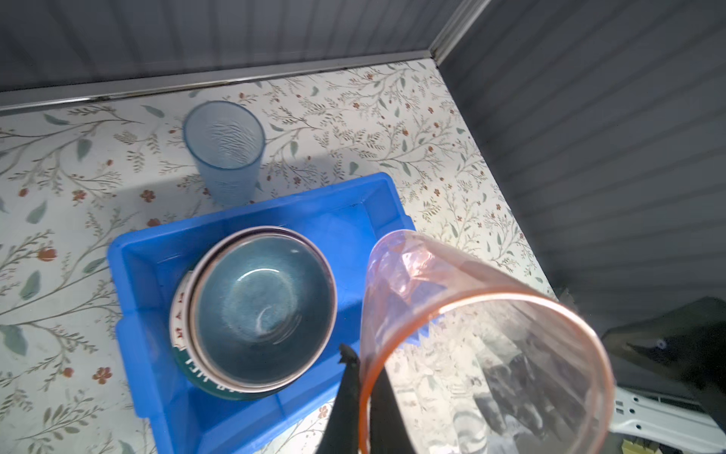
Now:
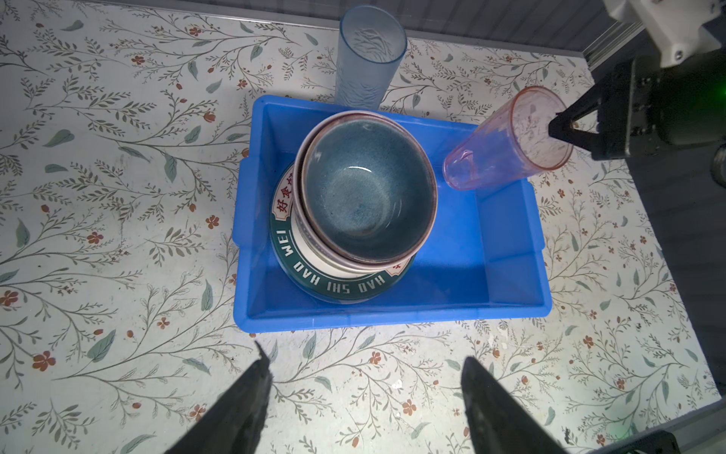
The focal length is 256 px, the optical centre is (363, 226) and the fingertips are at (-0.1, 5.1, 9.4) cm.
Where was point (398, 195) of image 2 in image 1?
[300, 279]
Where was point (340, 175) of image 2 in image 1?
[236, 285]
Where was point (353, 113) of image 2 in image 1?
[229, 241]
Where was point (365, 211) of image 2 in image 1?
[273, 307]
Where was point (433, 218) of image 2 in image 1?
[334, 303]
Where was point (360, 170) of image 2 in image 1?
[255, 272]
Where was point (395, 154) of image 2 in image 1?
[285, 249]
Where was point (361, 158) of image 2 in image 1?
[253, 261]
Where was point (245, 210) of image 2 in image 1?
[140, 377]
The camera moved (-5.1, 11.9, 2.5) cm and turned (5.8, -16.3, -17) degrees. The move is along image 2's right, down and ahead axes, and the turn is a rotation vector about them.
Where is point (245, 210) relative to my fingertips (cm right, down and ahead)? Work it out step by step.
Same point in image 1: (140, 377)
Lens distortion: small, but non-square pixels can throw off triangulation
Depth by eye ≈ 26.0 cm
Right of the camera = (x − centre x) × depth ÷ focal length = (245 − 363) × 26.0 ÷ 256 = -12.0 cm
Down from the camera = (y − centre y) × depth ÷ focal length = (210 − 226) × 26.0 ÷ 256 = -1.6 cm
From the fingertips = (right, down, depth) − fingertips = (-12.0, -1.6, 26.0) − (-0.1, 5.1, 9.4) = (-11.9, -6.7, 16.6) cm
Between the fingers? no
